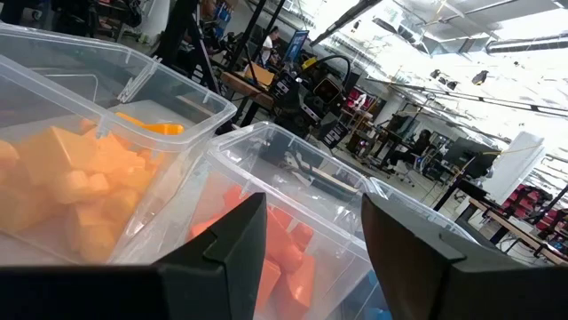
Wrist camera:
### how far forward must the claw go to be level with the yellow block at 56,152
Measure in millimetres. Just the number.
107

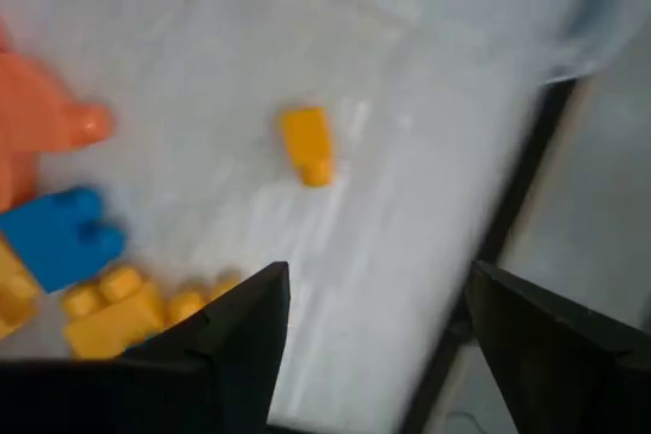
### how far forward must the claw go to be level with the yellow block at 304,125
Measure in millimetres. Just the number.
188

